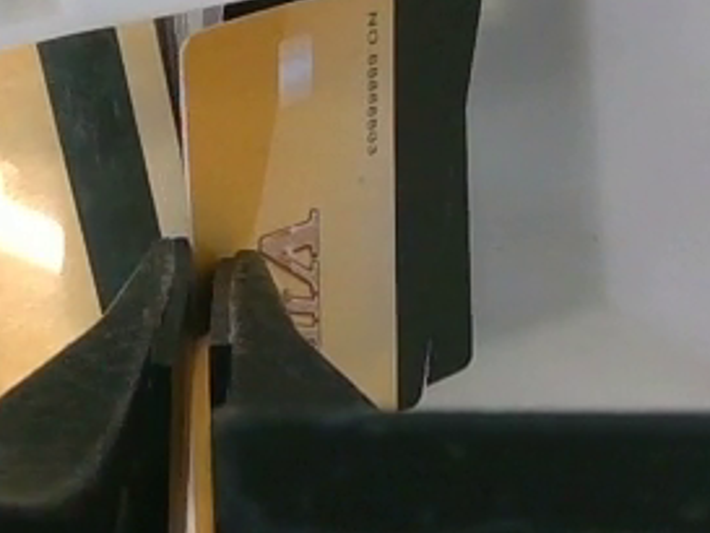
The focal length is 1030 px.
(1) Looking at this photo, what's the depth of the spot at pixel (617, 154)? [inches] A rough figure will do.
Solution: approx. 8 in
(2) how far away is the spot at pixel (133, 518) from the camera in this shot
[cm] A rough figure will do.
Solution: approx. 8 cm
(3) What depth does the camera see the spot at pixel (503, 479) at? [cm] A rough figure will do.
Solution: approx. 3 cm
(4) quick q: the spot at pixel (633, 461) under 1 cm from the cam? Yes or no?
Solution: no
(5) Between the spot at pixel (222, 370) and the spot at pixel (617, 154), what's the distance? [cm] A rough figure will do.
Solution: approx. 13 cm
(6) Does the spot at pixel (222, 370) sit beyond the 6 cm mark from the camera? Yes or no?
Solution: yes
